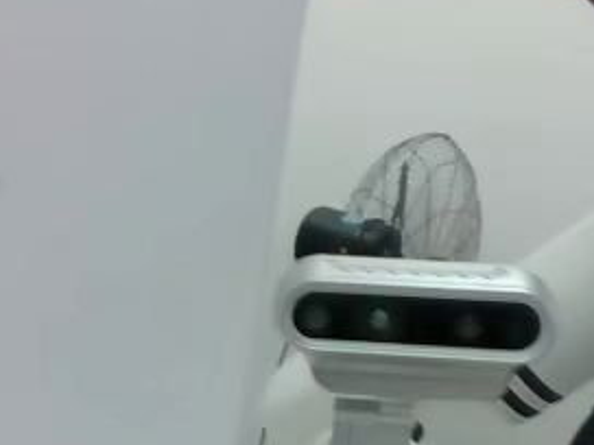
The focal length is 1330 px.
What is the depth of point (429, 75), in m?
2.526
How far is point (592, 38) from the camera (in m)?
2.482
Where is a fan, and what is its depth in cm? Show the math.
Location: (418, 188)
Endpoints: (379, 162), (479, 235)
Apparent span = √((479 − 379)² + (235 − 162)²) = 124 px
Real span ≈ 23.7 cm
Depth = focal length × real span ÷ apparent span = 1330 × 23.7 ÷ 124 = 254.2 cm
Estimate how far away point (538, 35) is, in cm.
249.4
